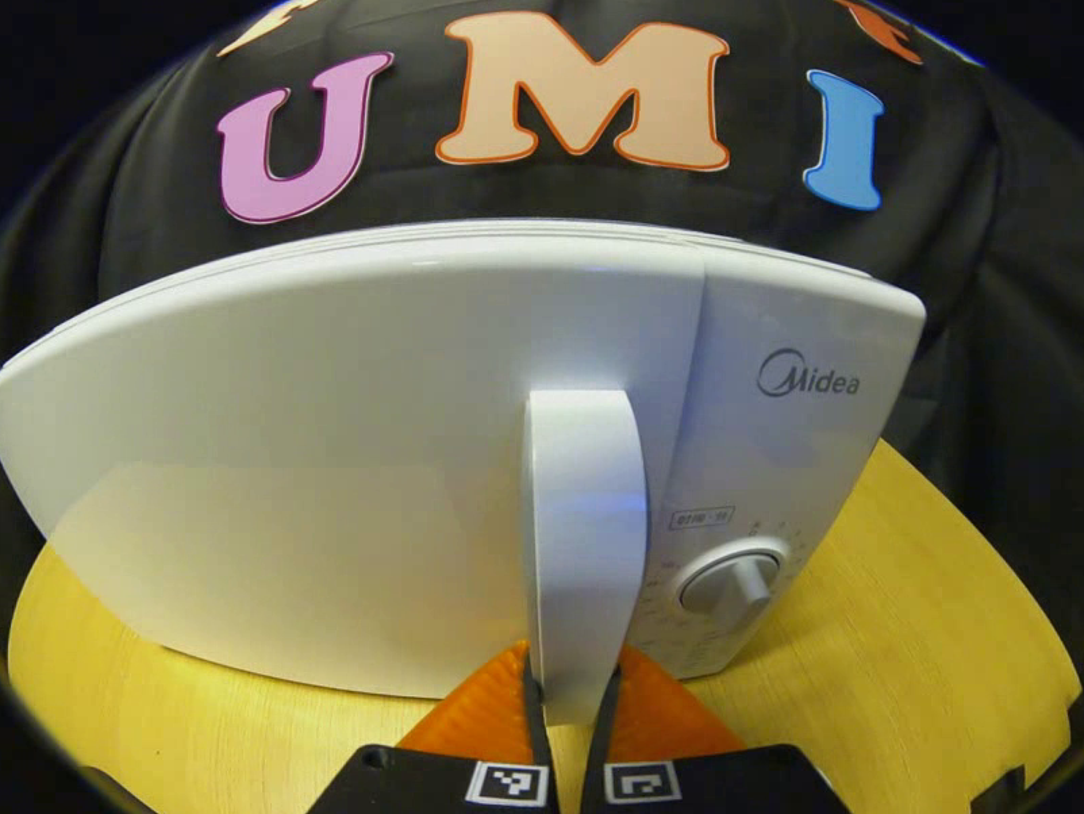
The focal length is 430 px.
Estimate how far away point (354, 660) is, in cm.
15.7
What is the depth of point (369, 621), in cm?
13.6
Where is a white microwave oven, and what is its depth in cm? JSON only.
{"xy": [345, 471], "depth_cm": 9.4}
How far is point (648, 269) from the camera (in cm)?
7.2
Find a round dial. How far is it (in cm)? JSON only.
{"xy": [733, 583], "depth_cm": 12.9}
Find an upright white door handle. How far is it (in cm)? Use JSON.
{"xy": [584, 538], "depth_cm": 7.6}
